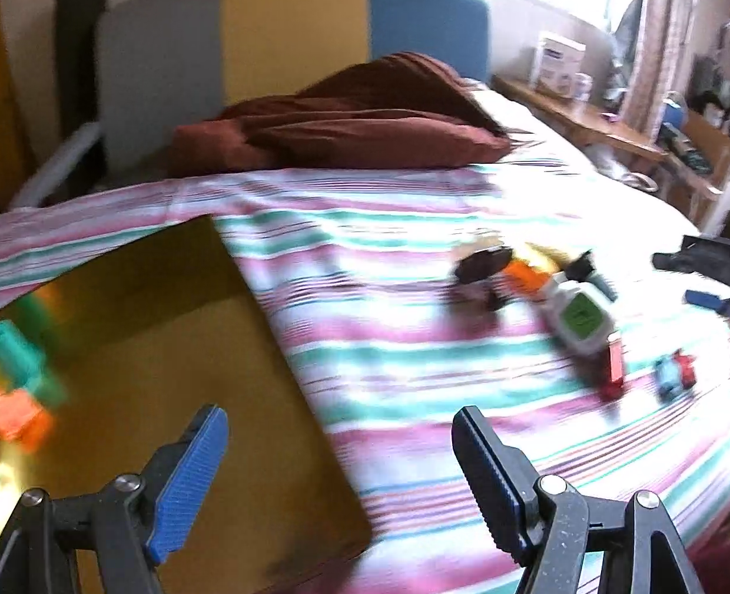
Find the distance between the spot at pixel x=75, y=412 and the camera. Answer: ~20.0 cm
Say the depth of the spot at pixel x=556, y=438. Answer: ~22.5 cm
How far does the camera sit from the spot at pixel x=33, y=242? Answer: ~33.4 cm
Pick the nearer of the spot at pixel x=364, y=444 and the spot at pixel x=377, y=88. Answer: The spot at pixel x=364, y=444
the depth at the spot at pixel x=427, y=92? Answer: ~52.9 cm
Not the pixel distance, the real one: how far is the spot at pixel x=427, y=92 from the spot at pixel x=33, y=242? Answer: ~64.4 cm
